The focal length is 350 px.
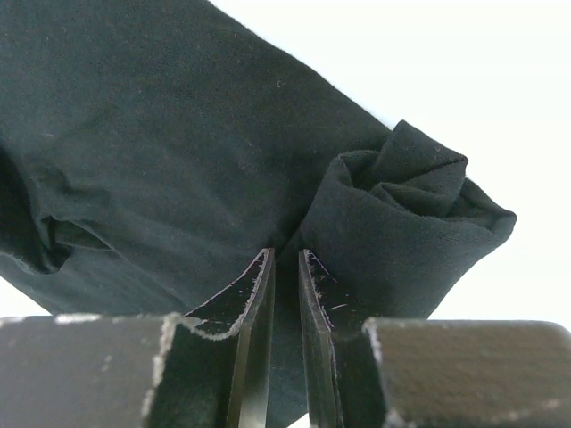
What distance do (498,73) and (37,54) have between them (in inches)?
6.89

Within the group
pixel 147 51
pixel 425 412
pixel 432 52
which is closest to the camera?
pixel 425 412

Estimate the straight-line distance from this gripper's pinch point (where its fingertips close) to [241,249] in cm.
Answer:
2.2

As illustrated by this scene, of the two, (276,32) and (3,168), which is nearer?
(276,32)

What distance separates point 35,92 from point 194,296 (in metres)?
0.121

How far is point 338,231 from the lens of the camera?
121 mm

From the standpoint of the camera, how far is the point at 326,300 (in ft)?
0.295

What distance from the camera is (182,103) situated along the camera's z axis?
13.5 centimetres

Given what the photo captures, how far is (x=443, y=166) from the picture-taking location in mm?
113

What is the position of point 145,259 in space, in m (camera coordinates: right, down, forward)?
(-0.076, 0.023, 0.183)

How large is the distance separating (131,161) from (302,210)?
81 millimetres

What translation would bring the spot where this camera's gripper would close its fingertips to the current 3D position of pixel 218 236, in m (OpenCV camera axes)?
(-0.031, -0.008, 0.008)

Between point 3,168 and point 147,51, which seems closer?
point 147,51

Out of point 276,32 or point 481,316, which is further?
point 481,316

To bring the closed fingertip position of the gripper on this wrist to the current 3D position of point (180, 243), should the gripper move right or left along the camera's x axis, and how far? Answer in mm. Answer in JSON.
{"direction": "left", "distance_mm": 52}

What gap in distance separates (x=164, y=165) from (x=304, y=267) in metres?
0.078

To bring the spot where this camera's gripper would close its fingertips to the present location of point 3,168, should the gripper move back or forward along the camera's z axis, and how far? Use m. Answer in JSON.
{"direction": "forward", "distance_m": 0.036}

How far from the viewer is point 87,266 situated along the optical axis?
211mm

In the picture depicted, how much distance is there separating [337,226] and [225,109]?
60 mm

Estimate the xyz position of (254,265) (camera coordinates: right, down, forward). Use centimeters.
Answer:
(-1.2, 1.7, 12.2)

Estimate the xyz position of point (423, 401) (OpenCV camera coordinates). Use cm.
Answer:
(1.2, 1.6, 3.0)

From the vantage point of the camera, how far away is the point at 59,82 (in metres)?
0.148

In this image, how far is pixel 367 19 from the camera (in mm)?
109

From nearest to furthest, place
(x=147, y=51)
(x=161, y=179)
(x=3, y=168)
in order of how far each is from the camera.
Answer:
1. (x=147, y=51)
2. (x=161, y=179)
3. (x=3, y=168)

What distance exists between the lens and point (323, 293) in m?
0.094

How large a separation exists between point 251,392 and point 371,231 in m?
0.062

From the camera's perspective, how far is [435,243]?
108 millimetres
